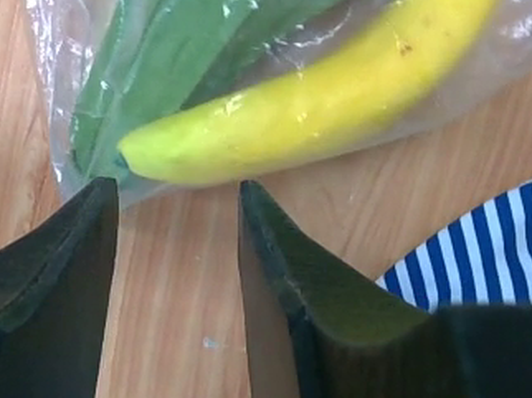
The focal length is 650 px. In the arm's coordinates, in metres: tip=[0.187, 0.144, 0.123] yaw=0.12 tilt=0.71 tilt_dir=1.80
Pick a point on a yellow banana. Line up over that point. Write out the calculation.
Yellow banana: at (313, 113)
Going straight down, the gripper lands at: (198, 148)
Offset right in the image ≈ 0.036 m
Offset up in the image ≈ 0.012 m
Image right, in the arm's axes = (cos(yaw), sin(yaw)) = (cos(0.12), sin(0.12)) = (0.993, 0.120)
Image up, in the arm's axes = (-sin(yaw), cos(yaw)) = (-0.120, 0.993)
Move = offset right * image right + offset up * image up = 0.036 * (0.993, 0.120) + 0.012 * (-0.120, 0.993) = (0.034, 0.016) m
New position = tip + move = (0.187, 0.144) + (0.034, 0.016) = (0.221, 0.160) m
Length of the move = sqrt(0.034^2 + 0.016^2) = 0.038 m
Already lined up (within 0.02 m)? 0.038 >= 0.02, so no
